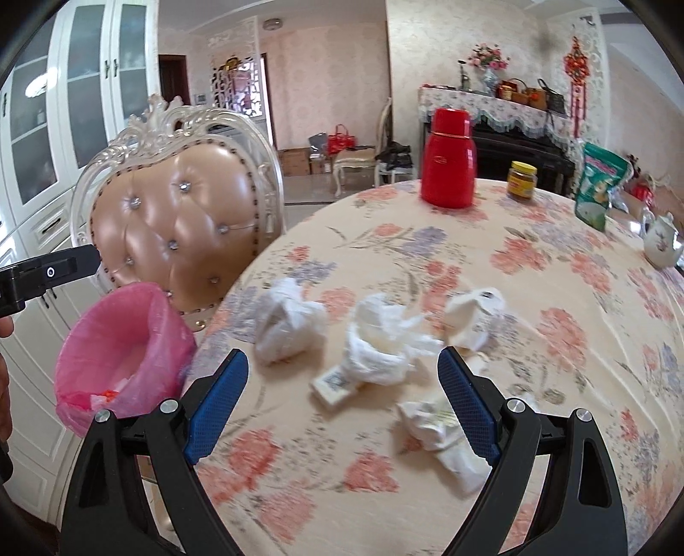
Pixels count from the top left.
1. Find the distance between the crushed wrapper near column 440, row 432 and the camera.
Its depth is about 0.158 m.
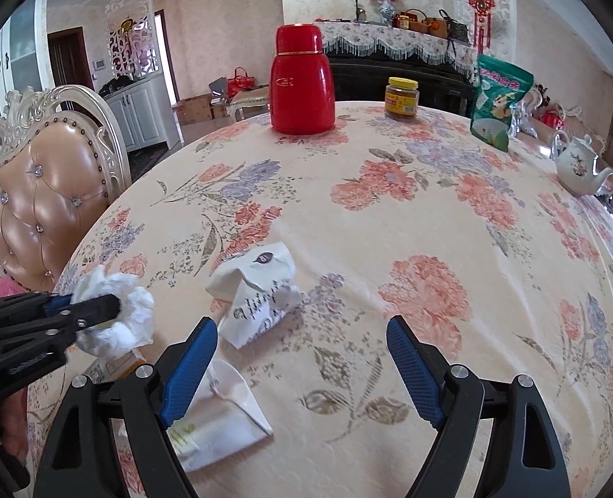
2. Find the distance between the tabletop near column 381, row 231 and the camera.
Its depth is about 0.265 m.
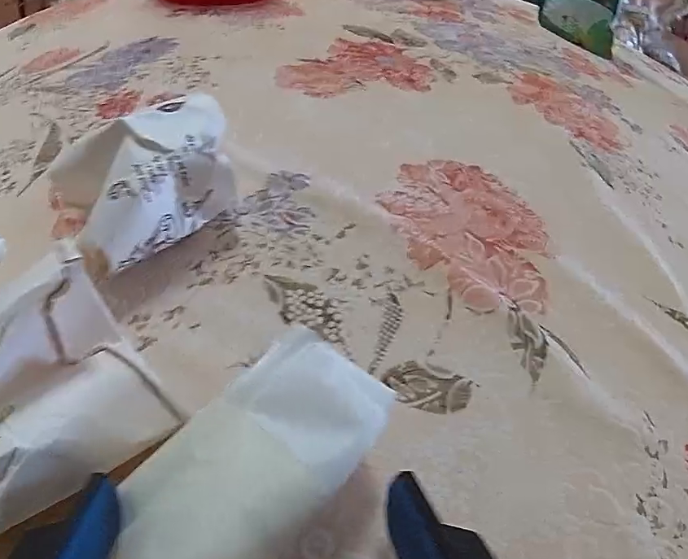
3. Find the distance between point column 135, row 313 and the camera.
Its depth is about 0.166 m.
